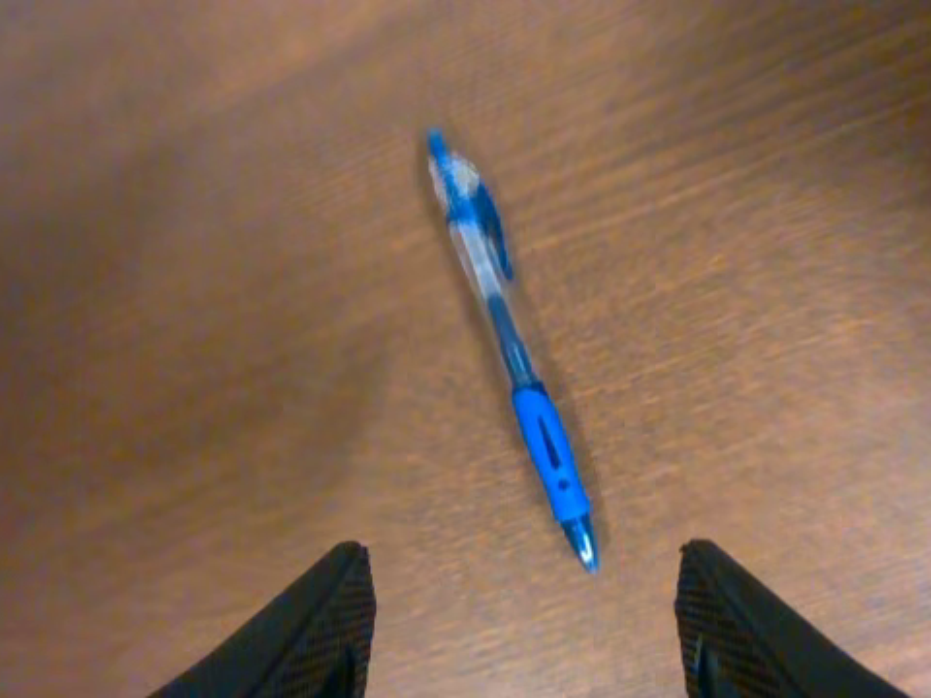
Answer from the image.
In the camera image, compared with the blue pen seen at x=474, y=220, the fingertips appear lower.
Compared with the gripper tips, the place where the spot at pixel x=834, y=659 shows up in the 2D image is lower.
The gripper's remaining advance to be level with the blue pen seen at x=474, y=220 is 126 millimeters.
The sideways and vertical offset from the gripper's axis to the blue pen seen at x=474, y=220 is 18 millimeters to the left and 22 millimeters up.
